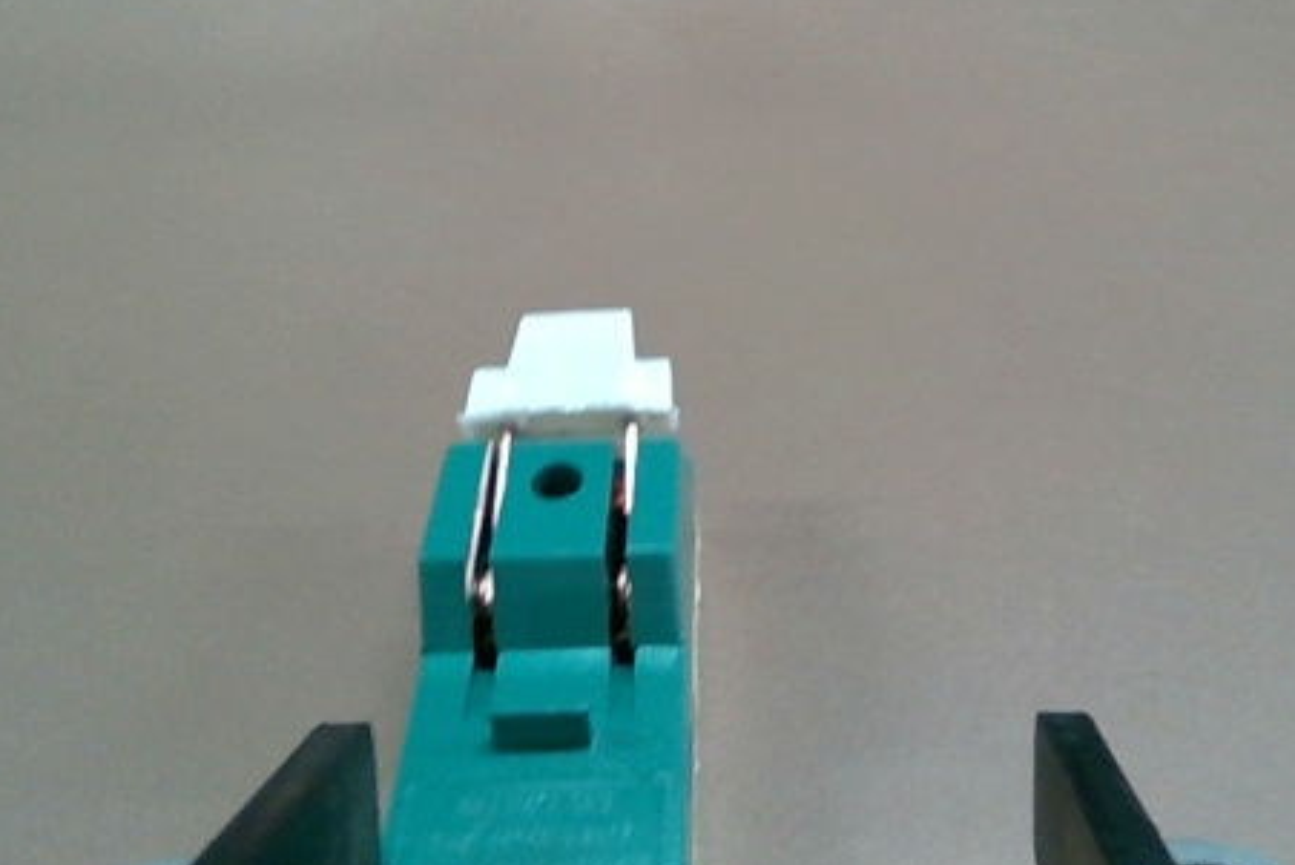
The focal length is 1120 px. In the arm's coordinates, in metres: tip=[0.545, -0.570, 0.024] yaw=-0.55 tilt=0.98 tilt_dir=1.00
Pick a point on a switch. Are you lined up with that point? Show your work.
Switch: at (544, 771)
Going straight down, the gripper lands at: (716, 838)
Offset right in the image ≈ -0.023 m
Offset up in the image ≈ -0.006 m (as if seen from straight overhead; perspective puts the point's pixel above the landing spot)
Image right, in the arm's axes = (cos(yaw), sin(yaw)) = (cos(-0.55), sin(-0.55)) = (0.853, -0.523)
Image up, in the arm's axes = (-sin(yaw), cos(yaw)) = (0.523, 0.853)
Move = offset right × image right + offset up × image up = -0.023 × (0.853, -0.523) + (-0.006) × (0.523, 0.853) = (-0.023, 0.007) m
Goal = tip + move = (0.545, -0.570) + (-0.023, 0.007) = (0.522, -0.563) m
Length of the move = √((-0.023)² + 0.007²) = 0.024 m
Lined up (within 0.02 m)? 0.024 ≥ 0.02, so no
